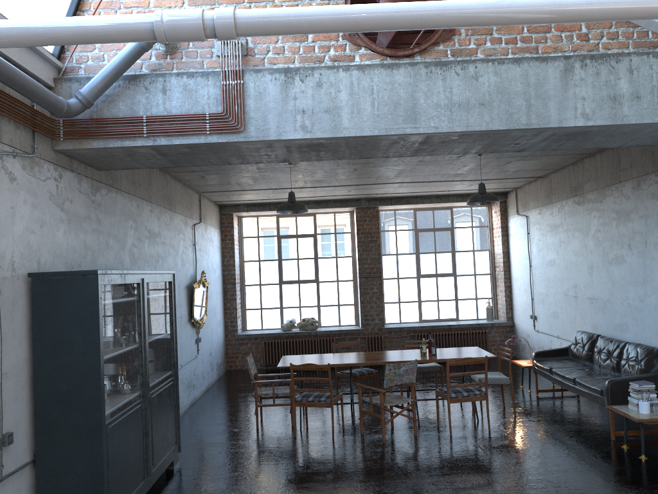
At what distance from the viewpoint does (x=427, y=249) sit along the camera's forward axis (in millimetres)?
14334

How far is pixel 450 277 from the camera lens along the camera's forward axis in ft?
46.9

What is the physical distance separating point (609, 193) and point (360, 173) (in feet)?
13.1

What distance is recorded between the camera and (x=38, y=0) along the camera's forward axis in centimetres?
485

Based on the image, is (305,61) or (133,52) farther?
(305,61)

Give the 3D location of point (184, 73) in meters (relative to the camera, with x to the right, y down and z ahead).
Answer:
(-1.34, -1.60, 5.26)

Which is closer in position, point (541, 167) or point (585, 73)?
point (585, 73)

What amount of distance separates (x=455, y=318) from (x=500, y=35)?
9.77 meters

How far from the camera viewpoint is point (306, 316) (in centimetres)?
1425

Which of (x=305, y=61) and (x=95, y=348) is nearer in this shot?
(x=95, y=348)

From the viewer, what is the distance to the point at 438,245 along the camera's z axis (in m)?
14.3

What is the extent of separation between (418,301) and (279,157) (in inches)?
354

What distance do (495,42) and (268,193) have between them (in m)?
7.15

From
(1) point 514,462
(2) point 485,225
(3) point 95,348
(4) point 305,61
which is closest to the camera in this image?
(3) point 95,348

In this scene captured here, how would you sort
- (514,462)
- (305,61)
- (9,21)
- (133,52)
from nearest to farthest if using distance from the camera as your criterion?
(9,21)
(133,52)
(305,61)
(514,462)

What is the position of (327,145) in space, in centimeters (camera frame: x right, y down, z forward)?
(-2, -99, 555)

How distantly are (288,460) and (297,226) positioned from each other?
822 centimetres

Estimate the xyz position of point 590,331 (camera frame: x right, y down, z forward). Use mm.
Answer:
(4364, 1408, 9498)

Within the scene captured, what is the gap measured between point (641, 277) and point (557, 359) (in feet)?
7.04

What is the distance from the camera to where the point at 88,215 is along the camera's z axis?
597 cm

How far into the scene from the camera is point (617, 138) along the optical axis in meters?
5.87

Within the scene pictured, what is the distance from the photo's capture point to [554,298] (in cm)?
1098

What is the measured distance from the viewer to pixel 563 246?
10.4 meters
